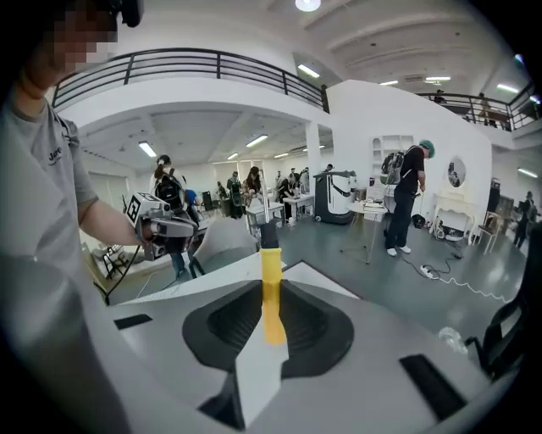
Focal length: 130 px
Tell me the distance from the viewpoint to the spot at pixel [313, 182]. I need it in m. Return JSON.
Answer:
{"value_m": 2.94}
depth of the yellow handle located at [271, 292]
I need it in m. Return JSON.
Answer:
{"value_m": 0.10}
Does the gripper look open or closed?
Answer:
Closed, around a yellow object
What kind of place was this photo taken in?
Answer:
It is a large indoor room with white walls, a grey floor and an upper balcony with railings.
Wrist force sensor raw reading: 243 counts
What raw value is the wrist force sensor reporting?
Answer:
The wrist force sensor is reporting 243 counts.
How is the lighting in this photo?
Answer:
Bright, with ceiling lights on
